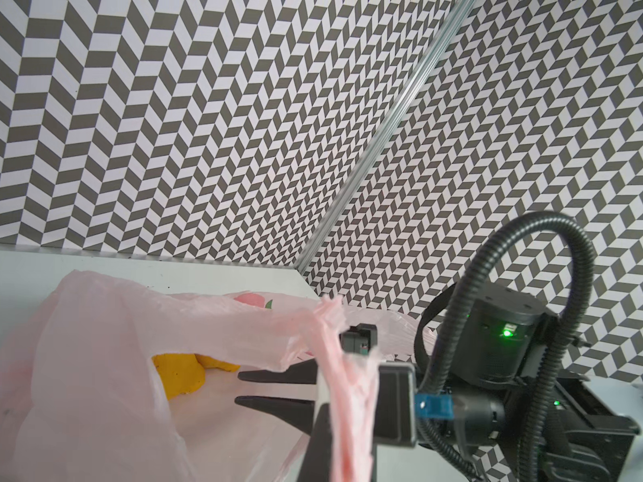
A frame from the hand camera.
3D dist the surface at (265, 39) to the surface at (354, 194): 456 millimetres
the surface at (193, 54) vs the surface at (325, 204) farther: the surface at (325, 204)
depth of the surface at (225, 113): 486 millimetres
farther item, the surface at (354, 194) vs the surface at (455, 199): the surface at (354, 194)
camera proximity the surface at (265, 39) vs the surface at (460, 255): the surface at (265, 39)
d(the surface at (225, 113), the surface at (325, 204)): 398 millimetres
